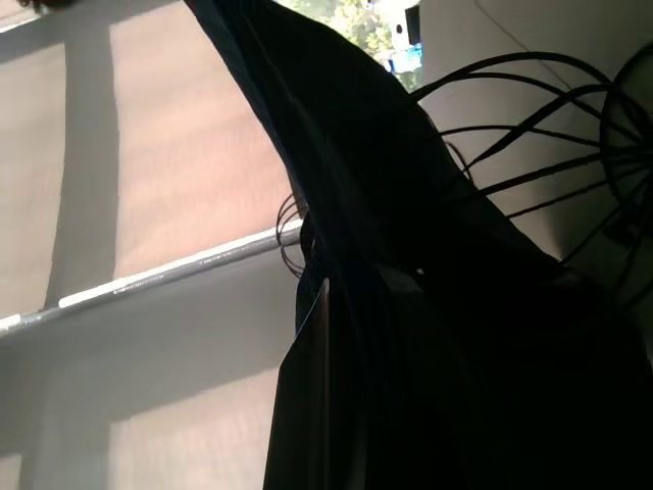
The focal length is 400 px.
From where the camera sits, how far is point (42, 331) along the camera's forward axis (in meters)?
0.93

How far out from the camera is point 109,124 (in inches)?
44.21

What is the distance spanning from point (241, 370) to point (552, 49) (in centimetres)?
76.4

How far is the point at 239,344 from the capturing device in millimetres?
859

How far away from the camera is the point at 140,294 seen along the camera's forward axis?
3.067 ft

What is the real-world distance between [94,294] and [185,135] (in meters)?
0.47

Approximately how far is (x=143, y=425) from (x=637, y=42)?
960mm

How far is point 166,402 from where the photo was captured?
0.84 m

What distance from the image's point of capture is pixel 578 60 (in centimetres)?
27.6

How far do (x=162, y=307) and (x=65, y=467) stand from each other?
0.37 metres

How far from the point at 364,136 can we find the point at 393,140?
0.064ft

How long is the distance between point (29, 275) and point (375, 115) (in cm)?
110.0

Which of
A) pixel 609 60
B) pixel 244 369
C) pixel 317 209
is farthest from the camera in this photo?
pixel 244 369

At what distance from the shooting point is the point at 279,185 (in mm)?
975

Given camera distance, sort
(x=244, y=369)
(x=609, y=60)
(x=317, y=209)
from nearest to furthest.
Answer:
(x=317, y=209) → (x=609, y=60) → (x=244, y=369)

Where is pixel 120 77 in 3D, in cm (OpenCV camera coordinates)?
(-61.0, -50.4, 118.1)

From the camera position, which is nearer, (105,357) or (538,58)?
(538,58)

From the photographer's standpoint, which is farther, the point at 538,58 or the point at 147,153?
the point at 147,153

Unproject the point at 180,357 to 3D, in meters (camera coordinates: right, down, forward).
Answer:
(-0.318, 0.242, 0.869)

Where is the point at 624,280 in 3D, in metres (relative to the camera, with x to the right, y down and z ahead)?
(0.211, 0.024, 0.280)

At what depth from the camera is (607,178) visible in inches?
11.17

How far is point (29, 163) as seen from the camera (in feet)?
3.63

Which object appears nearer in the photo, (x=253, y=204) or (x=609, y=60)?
(x=609, y=60)
